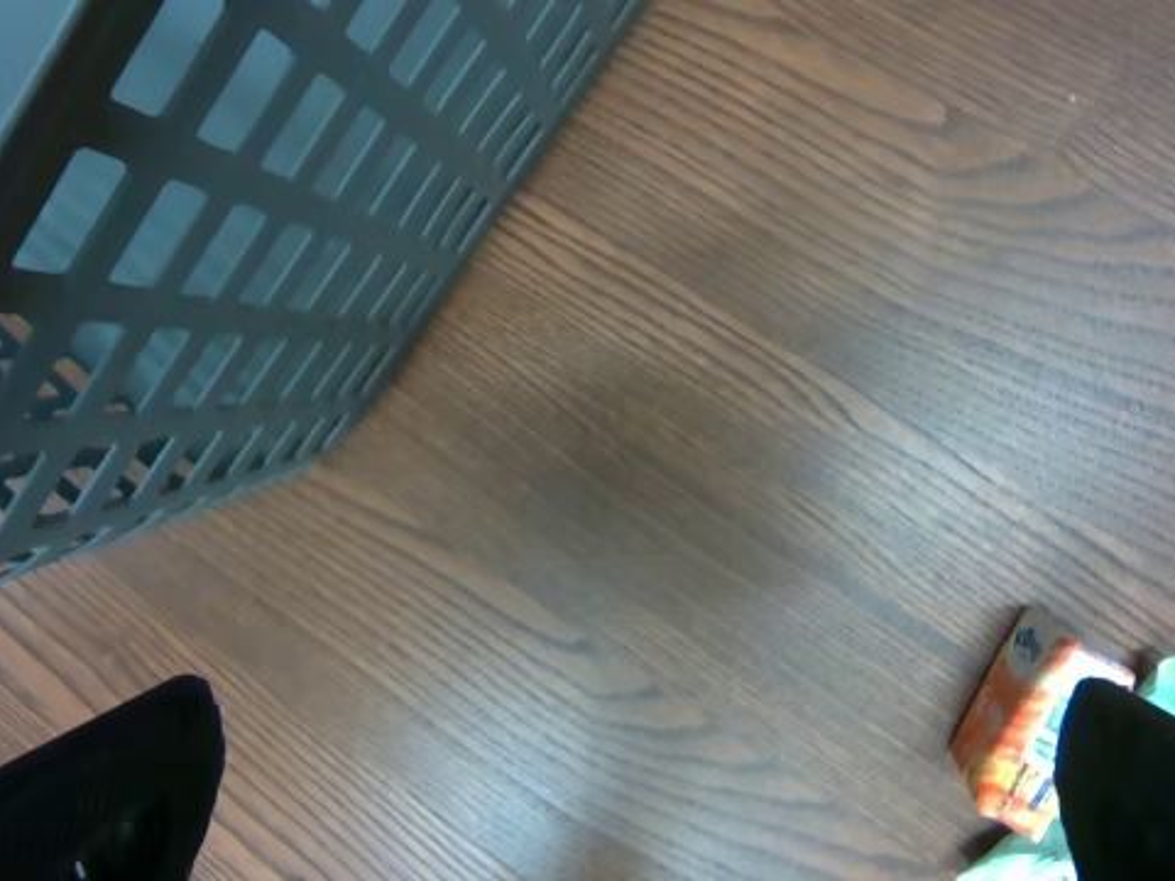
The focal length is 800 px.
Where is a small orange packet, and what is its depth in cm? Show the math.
Position in the image: (1007, 732)
Edges: (982, 814), (1079, 644)
Apparent size = √((1079 − 982)² + (814 − 644)²) = 196 px
Physical size ≈ 7.4 cm
Depth = focal length × physical size ÷ apparent size = 800 × 7.4 ÷ 196 = 30.2 cm
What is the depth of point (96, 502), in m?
0.221
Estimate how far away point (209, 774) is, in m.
0.096
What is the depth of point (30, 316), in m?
0.152
